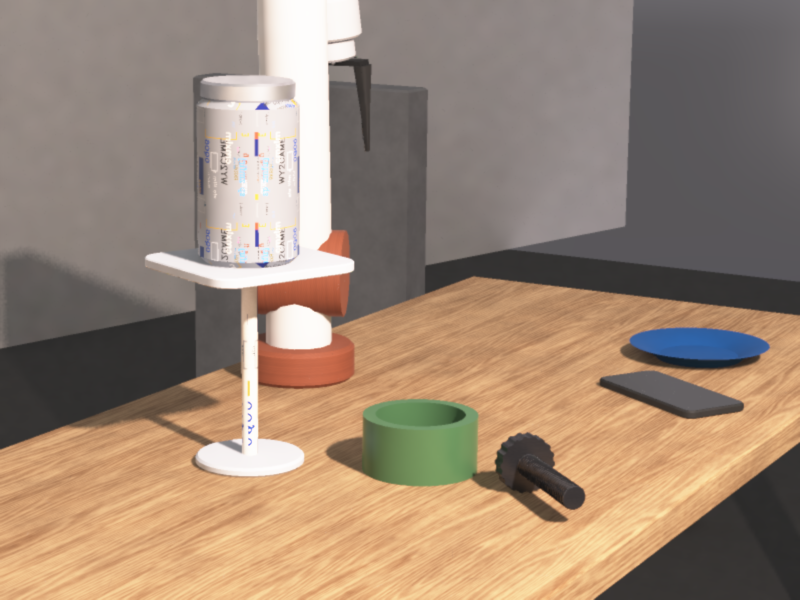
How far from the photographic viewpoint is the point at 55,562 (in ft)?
4.646

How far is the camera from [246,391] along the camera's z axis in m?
1.646

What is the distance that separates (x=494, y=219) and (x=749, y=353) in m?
4.894

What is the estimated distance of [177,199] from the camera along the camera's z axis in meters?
5.820

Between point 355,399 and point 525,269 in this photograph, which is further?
point 525,269

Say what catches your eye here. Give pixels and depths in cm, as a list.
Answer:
- bolt (535, 470): 155.1 cm

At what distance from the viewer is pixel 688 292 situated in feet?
20.627

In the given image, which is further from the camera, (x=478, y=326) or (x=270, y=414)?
(x=478, y=326)

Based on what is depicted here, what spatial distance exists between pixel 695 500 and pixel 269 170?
0.440 meters

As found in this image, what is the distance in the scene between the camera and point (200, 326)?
11.180 feet

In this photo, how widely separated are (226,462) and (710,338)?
0.669m

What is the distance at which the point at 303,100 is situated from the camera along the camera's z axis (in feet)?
6.020

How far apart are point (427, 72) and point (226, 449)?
4.950 metres

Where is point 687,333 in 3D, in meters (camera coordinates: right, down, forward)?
(0.309, 0.036, 2.106)

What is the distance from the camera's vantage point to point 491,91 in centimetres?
679.2

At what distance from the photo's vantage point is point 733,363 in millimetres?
2015

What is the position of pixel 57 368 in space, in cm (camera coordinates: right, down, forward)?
(-91.2, 18.2, 521.7)

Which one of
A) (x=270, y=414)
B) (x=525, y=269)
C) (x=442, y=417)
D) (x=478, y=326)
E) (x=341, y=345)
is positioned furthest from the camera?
(x=525, y=269)
